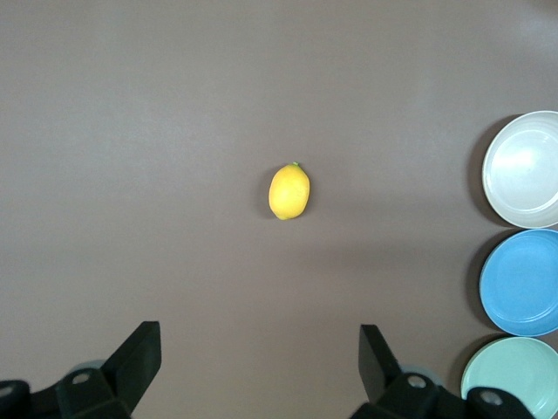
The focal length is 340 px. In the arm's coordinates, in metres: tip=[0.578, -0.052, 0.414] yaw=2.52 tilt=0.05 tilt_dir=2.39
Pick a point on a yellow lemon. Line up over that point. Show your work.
Yellow lemon: pixel (289, 191)
Going straight down, the gripper lands at: (264, 227)
Offset right in the picture ~ 0.040 m
Offset up in the picture ~ 0.062 m
Picture right, in the arm's axes = (cos(yaw), sin(yaw)) = (cos(2.52), sin(2.52)) = (-0.813, 0.582)
Picture up, in the arm's axes = (-sin(yaw), cos(yaw)) = (-0.582, -0.813)
Move = offset right * picture right + offset up * picture up = 0.040 * (-0.813, 0.582) + 0.062 * (-0.582, -0.813) = (-0.069, -0.027) m
New position = tip + move = (0.578, -0.052) + (-0.069, -0.027) = (0.509, -0.079) m
Length of the move = sqrt((-0.069)**2 + (-0.027)**2) = 0.074 m
Lined up to begin with (within 0.02 m)? 0.074 >= 0.02, so no
